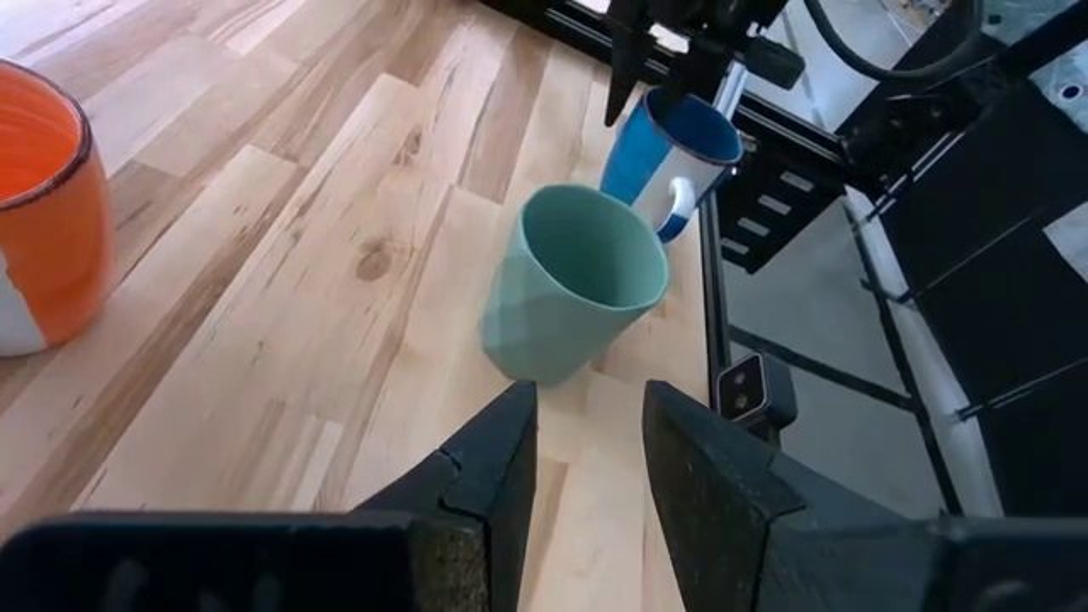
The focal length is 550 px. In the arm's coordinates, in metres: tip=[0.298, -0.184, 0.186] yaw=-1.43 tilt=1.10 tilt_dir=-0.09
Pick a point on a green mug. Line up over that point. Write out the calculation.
Green mug: pixel (565, 332)
Spot straight below the gripper: (398, 610)
Gap right in the image ≈ 0.051 m
Gap up in the image ≈ 0.120 m
Image right, in the arm's axes = (cos(yaw), sin(yaw)) = (cos(-1.43), sin(-1.43)) = (0.140, -0.990)
Image up, in the arm's axes = (-sin(yaw), cos(yaw)) = (0.990, 0.140)
Move = gap right · image right + gap up · image up = 0.051 · (0.140, -0.990) + 0.120 · (0.990, 0.140) = (0.126, -0.034) m
Goal = tip + move = (0.298, -0.184) + (0.126, -0.034) = (0.424, -0.218) m
Distance to move = √(0.126² + (-0.034)²) = 0.131 m
Lined up before moving (within 0.02 m)? 0.131 ≥ 0.02, so no
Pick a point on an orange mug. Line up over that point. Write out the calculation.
Orange mug: pixel (55, 189)
Spot straight below the gripper: (398, 610)
Gap right in the image ≈ -0.159 m
Gap up in the image ≈ 0.099 m
Image right, in the arm's axes = (cos(yaw), sin(yaw)) = (cos(-1.43), sin(-1.43)) = (0.140, -0.990)
Image up, in the arm's axes = (-sin(yaw), cos(yaw)) = (0.990, 0.140)
Move = gap right · image right + gap up · image up = -0.159 · (0.140, -0.990) + 0.099 · (0.990, 0.140) = (0.076, 0.171) m
Goal = tip + move = (0.298, -0.184) + (0.076, 0.171) = (0.374, -0.013) m
Distance to move = √(0.076² + 0.171²) = 0.187 m
Lined up before moving (within 0.02 m)? 0.187 ≥ 0.02, so no
